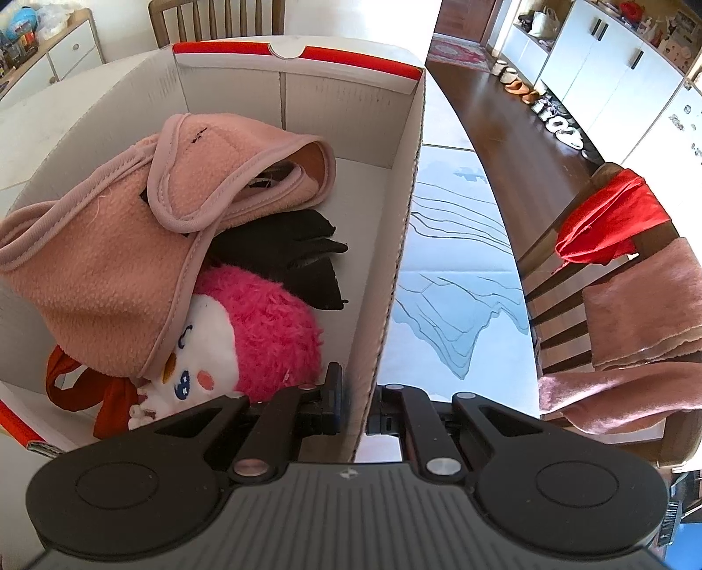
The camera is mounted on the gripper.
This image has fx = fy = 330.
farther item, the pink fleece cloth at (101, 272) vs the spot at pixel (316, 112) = The spot at pixel (316, 112).
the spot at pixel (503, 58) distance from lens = 204.5 centimeters.
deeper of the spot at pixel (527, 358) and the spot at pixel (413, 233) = The spot at pixel (413, 233).
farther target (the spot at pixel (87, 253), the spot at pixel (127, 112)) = The spot at pixel (127, 112).
